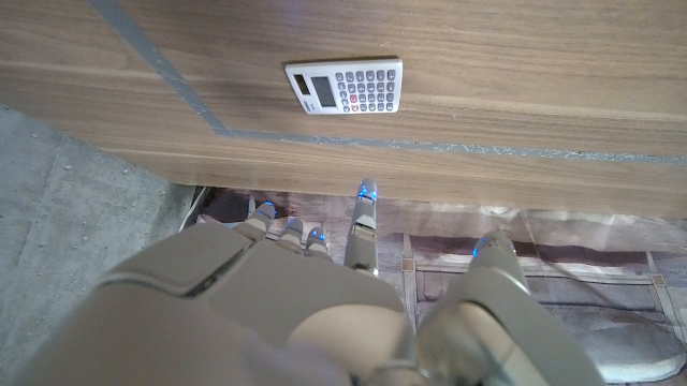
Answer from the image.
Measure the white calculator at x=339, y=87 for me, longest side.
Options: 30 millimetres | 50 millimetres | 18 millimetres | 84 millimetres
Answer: 84 millimetres
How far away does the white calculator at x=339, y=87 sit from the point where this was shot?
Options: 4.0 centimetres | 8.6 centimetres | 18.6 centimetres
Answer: 18.6 centimetres
